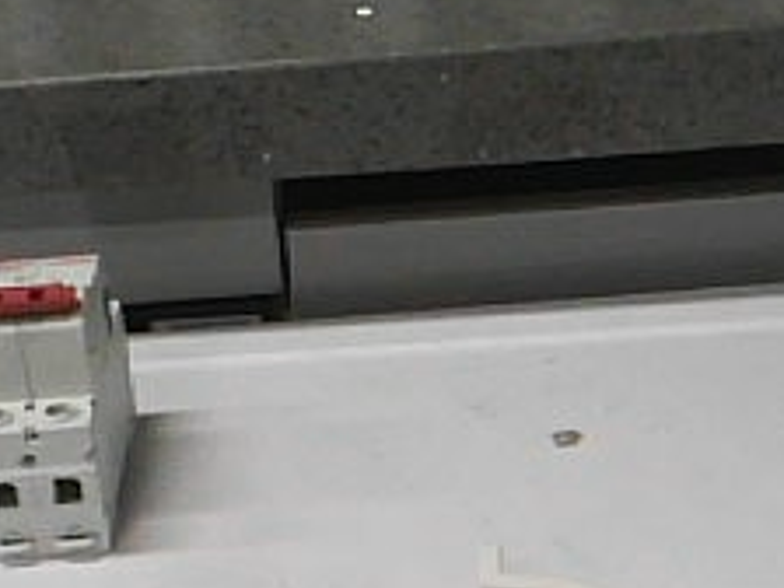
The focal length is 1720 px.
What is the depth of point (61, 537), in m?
0.47
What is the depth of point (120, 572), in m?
0.47
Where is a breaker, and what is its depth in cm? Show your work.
Position in the image: (40, 323)
Edges: (41, 261), (52, 558)
Apparent span = √((52 - 41)² + (558 - 261)²) = 297 px
Physical span ≈ 8.3 cm
Distance = focal length · physical span / apparent span = 1720 · 8.3 / 297 = 48.1 cm
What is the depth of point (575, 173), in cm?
58.6
